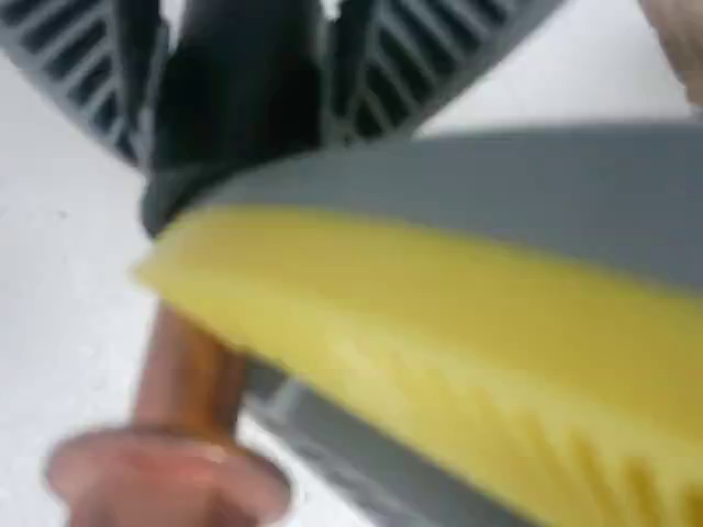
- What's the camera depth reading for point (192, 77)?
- 8.0 cm.
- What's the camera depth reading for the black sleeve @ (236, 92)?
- 7.8 cm.
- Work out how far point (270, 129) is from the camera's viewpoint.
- 7.8 cm.
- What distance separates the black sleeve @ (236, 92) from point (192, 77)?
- 0.8 cm.
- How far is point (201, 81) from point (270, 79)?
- 1.1 cm.
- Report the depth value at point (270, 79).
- 8.0 cm.
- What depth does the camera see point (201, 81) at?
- 8.0 cm.
